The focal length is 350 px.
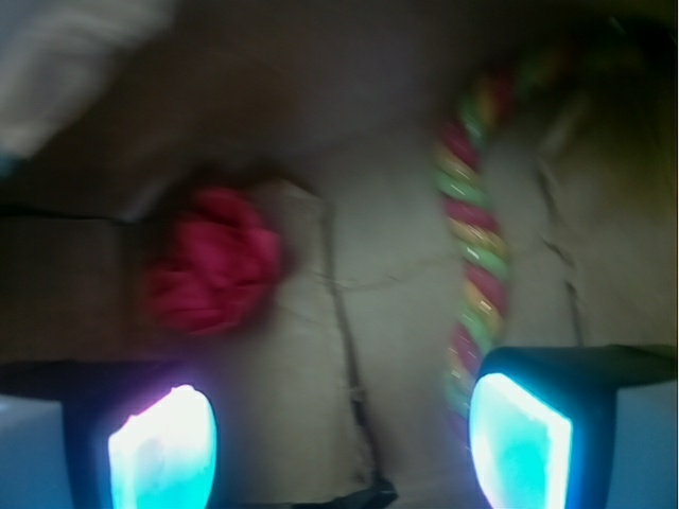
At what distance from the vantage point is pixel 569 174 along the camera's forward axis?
0.465ft

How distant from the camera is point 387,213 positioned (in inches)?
6.29

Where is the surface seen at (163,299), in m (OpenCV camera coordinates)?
(-0.062, 0.016, 0.135)

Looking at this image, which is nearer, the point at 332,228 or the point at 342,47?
the point at 342,47

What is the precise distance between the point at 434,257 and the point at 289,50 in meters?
0.101

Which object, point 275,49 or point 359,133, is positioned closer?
point 275,49

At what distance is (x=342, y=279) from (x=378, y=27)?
0.102 meters

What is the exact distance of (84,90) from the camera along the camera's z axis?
0.230 ft

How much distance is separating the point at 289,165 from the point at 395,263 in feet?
0.223

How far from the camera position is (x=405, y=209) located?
158 millimetres

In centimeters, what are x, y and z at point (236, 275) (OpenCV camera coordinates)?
(-3.5, 0.6, 13.9)

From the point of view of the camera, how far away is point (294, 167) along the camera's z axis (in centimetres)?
16.8

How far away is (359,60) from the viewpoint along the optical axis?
0.132 m

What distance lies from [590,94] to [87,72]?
17.5cm

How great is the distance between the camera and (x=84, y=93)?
0.233 ft

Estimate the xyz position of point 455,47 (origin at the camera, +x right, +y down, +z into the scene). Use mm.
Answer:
(51, -82, 131)

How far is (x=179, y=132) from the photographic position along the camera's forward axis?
13.4 cm

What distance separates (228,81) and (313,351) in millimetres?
117

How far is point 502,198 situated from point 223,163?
127mm

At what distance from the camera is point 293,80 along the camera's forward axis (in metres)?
0.133
